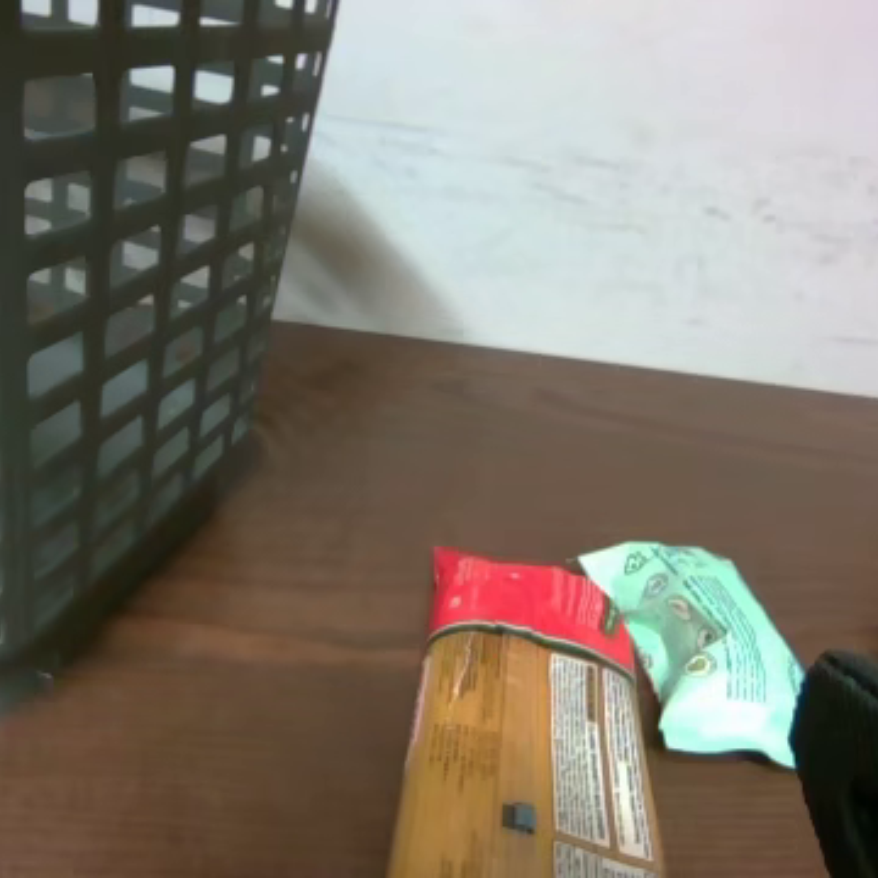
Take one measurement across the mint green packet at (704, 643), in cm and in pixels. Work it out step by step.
Actual span ≈ 9.9 cm
Edges: (654, 541), (758, 754)
Span in the image = √((758 − 654)² + (754 − 541)²) = 237 px
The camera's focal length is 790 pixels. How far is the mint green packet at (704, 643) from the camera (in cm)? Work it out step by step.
Depth = focal length × actual span / span in the image = 790 × 9.9 / 237 = 33.0 cm
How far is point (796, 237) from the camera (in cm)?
59.4
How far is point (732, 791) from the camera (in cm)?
30.3
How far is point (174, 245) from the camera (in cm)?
25.0
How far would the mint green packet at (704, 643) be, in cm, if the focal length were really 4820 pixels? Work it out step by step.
Depth = focal length × actual span / span in the image = 4820 × 9.9 / 237 = 201.3 cm
